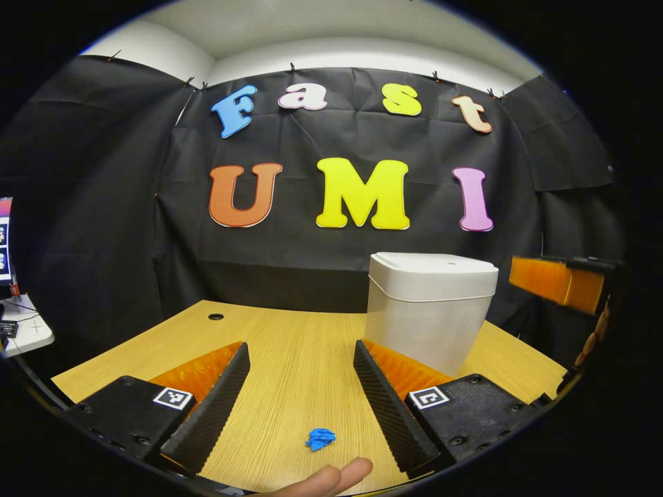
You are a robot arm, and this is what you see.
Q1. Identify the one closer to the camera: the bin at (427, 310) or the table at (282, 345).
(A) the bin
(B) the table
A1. A

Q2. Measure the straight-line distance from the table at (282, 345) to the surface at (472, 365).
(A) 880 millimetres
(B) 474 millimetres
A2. B

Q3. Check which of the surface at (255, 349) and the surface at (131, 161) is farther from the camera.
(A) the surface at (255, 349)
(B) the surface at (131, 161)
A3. B

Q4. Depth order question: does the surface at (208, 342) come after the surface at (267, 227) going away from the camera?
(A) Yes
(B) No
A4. B

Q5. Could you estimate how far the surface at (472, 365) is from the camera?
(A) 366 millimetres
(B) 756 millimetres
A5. A

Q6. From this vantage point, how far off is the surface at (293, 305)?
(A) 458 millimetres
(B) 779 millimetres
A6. B

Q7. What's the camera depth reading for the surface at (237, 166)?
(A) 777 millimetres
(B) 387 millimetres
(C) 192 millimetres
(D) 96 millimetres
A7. A

